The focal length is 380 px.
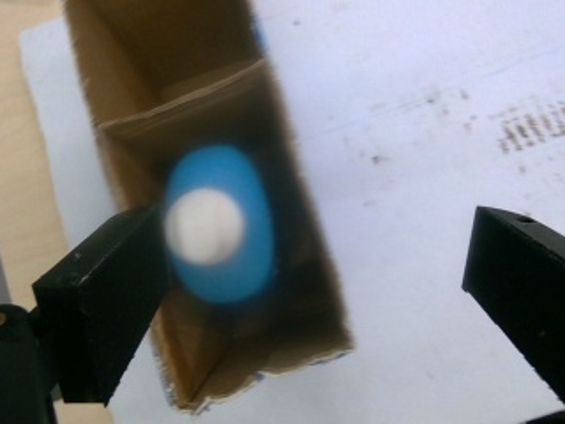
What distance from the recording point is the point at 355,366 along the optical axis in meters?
0.337

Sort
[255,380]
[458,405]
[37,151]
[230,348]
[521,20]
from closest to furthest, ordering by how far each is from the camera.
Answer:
[255,380], [230,348], [458,405], [521,20], [37,151]

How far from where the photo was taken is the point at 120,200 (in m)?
0.203

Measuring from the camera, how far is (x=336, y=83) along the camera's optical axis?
365mm

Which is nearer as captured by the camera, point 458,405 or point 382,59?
point 458,405

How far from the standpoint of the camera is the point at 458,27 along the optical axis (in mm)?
364

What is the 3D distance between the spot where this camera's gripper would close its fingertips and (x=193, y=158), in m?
0.119

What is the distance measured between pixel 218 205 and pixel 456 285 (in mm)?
258

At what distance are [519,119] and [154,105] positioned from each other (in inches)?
12.96

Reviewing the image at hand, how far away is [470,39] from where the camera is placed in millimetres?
362

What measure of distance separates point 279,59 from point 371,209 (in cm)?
16.9

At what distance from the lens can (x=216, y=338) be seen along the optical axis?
28.1 cm

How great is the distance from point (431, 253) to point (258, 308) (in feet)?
0.531

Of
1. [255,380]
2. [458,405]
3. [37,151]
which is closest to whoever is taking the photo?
[255,380]

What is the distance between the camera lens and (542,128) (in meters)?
0.350

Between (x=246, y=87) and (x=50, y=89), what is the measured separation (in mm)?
285

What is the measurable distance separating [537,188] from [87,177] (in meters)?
0.423

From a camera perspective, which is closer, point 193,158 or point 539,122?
point 193,158

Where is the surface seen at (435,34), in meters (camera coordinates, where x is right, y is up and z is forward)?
(0.146, 0.169, 0.365)

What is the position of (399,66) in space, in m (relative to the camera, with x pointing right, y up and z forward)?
(0.111, 0.138, 0.363)

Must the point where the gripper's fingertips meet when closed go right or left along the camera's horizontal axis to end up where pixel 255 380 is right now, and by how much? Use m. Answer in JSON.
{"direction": "left", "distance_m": 0.023}

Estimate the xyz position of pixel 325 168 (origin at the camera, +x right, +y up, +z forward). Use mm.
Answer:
(40, 40, 357)

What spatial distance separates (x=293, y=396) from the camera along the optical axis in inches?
13.30

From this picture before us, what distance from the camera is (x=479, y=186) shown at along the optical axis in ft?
1.140

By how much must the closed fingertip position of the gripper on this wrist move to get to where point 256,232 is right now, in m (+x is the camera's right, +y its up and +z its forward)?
(-0.021, -0.002, 0.072)

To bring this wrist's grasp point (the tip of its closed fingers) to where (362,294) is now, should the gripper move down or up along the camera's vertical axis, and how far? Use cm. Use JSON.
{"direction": "down", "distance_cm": 6.6}

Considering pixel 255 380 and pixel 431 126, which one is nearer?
pixel 255 380
